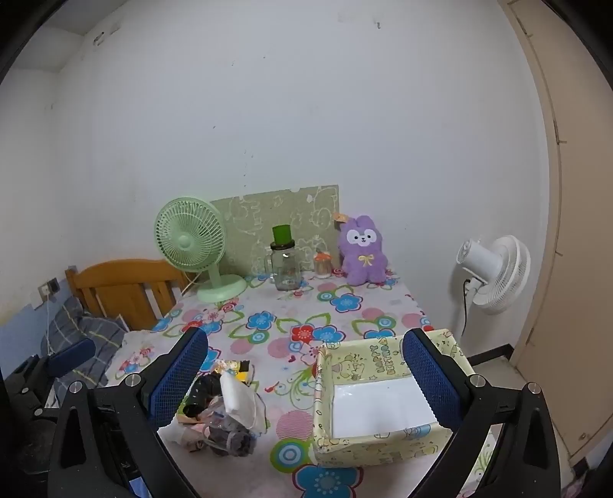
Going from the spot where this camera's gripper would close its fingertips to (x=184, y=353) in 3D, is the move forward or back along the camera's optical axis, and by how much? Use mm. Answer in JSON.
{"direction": "back", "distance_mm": 39}

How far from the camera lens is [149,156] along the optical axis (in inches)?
27.16

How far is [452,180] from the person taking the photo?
27.25 inches

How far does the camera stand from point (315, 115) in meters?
0.647

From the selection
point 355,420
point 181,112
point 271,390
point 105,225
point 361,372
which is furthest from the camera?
point 105,225

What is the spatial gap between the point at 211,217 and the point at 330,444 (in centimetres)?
55.3

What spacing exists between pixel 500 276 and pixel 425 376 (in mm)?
758

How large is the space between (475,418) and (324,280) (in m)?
0.694

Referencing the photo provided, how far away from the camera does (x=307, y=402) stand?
0.326 meters

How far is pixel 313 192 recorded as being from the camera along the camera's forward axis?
29.16 inches

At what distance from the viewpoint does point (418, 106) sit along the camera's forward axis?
1.997 feet

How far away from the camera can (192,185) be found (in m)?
0.735

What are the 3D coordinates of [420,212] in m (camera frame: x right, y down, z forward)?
(0.406, -0.176, 0.742)

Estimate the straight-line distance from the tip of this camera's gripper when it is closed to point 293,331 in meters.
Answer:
0.399

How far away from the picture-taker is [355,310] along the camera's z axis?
1.838ft

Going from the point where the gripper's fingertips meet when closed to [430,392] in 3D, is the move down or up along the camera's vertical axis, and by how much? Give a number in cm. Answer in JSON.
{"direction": "down", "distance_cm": 1.9}

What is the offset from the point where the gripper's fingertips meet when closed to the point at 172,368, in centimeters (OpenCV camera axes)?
(-5.6, 0.8, -4.9)

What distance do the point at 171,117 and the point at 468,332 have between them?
159.0 centimetres

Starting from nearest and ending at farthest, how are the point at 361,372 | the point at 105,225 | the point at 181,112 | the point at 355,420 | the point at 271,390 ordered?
the point at 355,420
the point at 361,372
the point at 271,390
the point at 181,112
the point at 105,225

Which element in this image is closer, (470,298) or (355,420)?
(355,420)

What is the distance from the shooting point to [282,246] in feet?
2.173

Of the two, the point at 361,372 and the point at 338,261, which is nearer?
the point at 361,372

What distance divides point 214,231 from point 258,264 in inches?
11.00

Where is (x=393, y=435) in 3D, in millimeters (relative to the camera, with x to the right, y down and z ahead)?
(84, 163, 167)

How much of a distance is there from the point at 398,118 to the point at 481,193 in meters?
0.431

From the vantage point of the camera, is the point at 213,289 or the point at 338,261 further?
the point at 338,261

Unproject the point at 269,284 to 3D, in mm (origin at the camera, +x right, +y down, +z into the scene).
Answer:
(-113, 71, 753)
